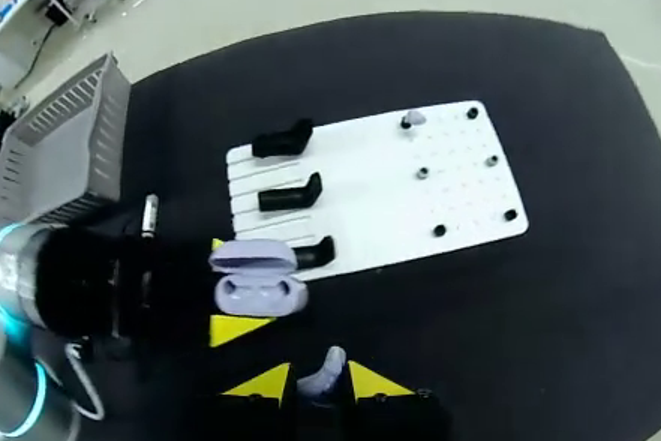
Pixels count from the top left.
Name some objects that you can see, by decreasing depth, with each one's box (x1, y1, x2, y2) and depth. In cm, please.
black handle: [252, 118, 313, 158], 30.0 cm
white pegboard: [226, 100, 529, 280], 29.8 cm
black handle: [258, 172, 322, 212], 29.2 cm
black handle: [294, 236, 336, 270], 28.1 cm

